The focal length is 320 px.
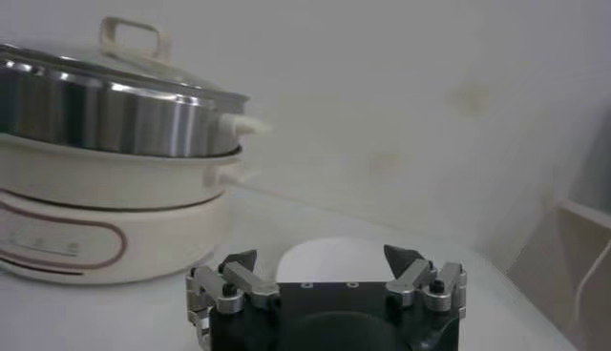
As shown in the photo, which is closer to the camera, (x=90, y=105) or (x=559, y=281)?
(x=90, y=105)

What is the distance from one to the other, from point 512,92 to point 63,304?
837 millimetres

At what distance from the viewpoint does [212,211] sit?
0.380 metres

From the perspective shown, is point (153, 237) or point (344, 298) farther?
point (153, 237)

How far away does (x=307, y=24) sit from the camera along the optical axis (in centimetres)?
70.8

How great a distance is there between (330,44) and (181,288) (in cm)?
59.0

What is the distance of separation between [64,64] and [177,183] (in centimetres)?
13.7

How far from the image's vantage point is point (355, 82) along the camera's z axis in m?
0.710

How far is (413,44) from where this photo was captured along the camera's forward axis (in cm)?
68.6

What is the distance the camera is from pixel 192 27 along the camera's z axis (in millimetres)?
729

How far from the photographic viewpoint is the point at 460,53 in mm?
678

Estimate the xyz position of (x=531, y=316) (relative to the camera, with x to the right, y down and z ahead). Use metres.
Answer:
(0.344, 0.208, 0.480)

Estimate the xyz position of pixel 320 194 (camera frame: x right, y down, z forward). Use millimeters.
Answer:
(29, 30, 747)

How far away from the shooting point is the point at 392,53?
0.694 meters

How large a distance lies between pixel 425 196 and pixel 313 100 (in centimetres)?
34.0

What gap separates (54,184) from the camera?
276 mm

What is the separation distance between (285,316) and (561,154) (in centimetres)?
79.5

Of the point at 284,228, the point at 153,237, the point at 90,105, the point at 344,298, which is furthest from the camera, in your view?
the point at 284,228

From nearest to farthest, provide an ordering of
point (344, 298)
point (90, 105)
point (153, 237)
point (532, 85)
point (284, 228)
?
point (344, 298)
point (90, 105)
point (153, 237)
point (284, 228)
point (532, 85)

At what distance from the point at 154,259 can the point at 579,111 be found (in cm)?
85.0

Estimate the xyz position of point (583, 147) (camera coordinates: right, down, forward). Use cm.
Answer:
(60.0, -7.4, 67.7)

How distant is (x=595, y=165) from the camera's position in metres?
0.679

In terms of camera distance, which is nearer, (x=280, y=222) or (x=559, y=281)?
(x=280, y=222)
